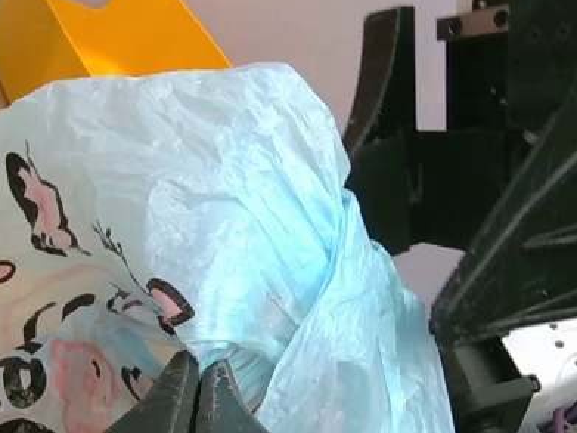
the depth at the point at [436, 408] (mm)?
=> Around 174 mm.
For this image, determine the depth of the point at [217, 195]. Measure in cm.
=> Around 15.4 cm.
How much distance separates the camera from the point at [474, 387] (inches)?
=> Approximately 16.2 in.
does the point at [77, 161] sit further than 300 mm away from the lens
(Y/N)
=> N
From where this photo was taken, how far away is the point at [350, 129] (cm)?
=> The point at [350, 129] sits about 23.6 cm away.
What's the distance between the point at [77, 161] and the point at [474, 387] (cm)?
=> They're about 34.2 cm apart.
